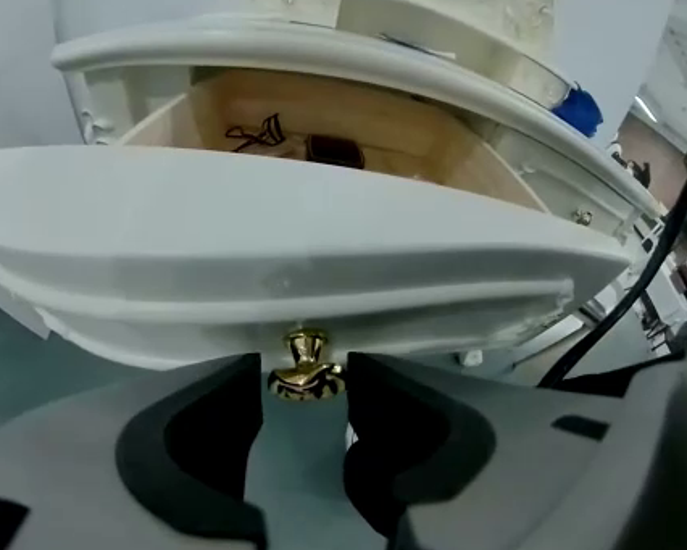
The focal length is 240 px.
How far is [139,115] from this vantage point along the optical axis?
0.165m

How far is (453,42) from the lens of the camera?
36.5cm

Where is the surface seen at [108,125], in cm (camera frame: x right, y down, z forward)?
(-25.6, -16.0, 16.2)

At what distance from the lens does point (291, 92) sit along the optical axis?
228mm

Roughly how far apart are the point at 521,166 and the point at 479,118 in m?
0.082

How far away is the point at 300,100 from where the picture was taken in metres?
0.238

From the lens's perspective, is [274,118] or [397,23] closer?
[274,118]

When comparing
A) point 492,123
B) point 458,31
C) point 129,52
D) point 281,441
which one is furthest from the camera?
point 281,441

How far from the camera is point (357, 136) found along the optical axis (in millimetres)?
282

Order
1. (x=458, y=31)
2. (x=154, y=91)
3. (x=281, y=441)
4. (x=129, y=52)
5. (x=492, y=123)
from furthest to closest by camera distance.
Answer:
(x=281, y=441), (x=458, y=31), (x=492, y=123), (x=154, y=91), (x=129, y=52)

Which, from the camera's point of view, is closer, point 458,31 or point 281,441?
point 458,31

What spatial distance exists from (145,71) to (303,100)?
0.173m

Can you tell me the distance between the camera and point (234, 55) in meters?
0.124

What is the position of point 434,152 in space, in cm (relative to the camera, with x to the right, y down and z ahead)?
(12.9, -16.2, 30.2)

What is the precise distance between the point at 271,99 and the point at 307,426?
0.747 metres

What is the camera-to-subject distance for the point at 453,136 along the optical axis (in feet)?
0.871

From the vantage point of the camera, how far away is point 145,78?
13.3 cm

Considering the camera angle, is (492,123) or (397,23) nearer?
(492,123)

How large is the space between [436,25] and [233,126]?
1.469ft

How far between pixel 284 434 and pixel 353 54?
2.568 ft

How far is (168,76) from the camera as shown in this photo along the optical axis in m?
0.137

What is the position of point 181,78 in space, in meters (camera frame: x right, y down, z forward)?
(-0.137, -0.169, 0.140)

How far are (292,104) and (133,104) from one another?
0.590ft
